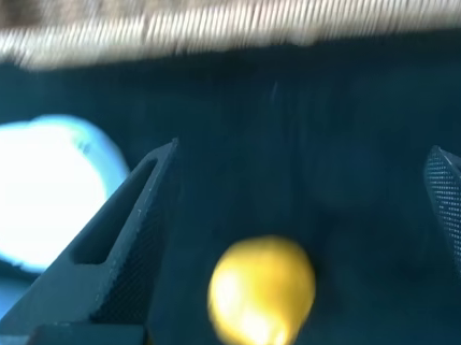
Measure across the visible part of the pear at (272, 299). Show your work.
Actual size ~ 6.9 cm
Opposite edges: (211, 275), (308, 314)
Size in the image = sqrt((308 - 211)**2 + (314 - 275)**2) = 105 px
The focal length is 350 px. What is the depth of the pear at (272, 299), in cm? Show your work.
Depth = focal length * actual size / size in the image = 350 * 6.9 / 105 = 23.0 cm
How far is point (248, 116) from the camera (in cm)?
24.5
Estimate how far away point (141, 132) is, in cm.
25.3
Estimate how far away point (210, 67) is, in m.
0.24
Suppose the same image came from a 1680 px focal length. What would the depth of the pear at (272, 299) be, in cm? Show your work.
Depth = focal length * actual size / size in the image = 1680 * 6.9 / 105 = 110.4 cm
